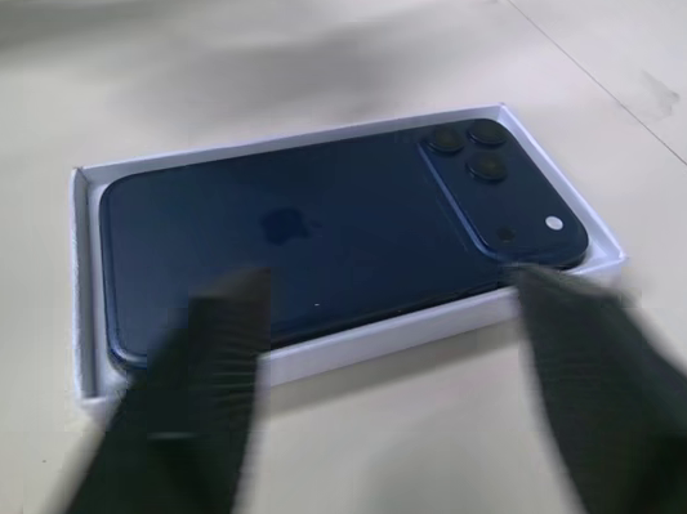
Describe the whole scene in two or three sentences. A dark blue smartphone lies face down in a shallow, open white box on a pale surface. Its back shows an apple-shaped logo and a raised camera section with three lenses. Two blurry dark gripper fingers reach in from the bottom of the view.
Determine the additional camera distance of pixel (308,333) over pixel (602,305). (Unit: centimetres) 7.2 centimeters
Depth-wise, how much farther is pixel (166,53) than pixel (418,133)? (Unit: centimetres) 6.0 centimeters
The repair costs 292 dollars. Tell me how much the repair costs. The repair costs 292 dollars.
Along the viewing direction, how far away is pixel (574,117)? (Unit: centimetres) 26.5 centimeters
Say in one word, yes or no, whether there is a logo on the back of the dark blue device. Yes
I need the depth offset of the white box @ (90,293) relative to pixel (150,379), please. (Unit: centimetres) 8.7 centimeters
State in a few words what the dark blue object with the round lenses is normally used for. Calling, messaging and taking photos
